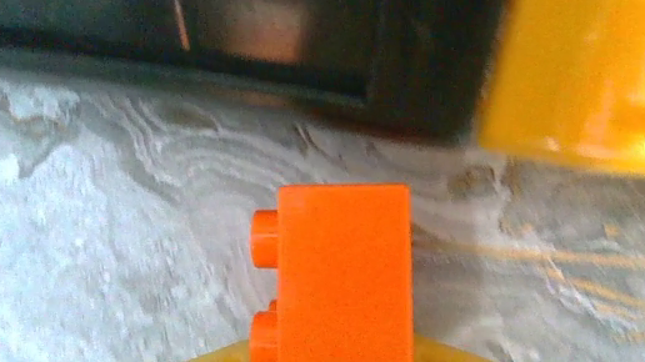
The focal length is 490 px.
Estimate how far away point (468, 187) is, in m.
0.100
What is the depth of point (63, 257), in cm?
11.2
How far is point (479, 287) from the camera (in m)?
0.097
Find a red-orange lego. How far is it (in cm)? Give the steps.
Location: (333, 338)
Edges: (252, 332), (411, 330)
Apparent size = √((411 - 252)² + (332 - 330)²) = 159 px
Actual size ≈ 2.3 cm
Depth = focal length · actual size / apparent size = 490 · 2.3 / 159 = 7.1 cm
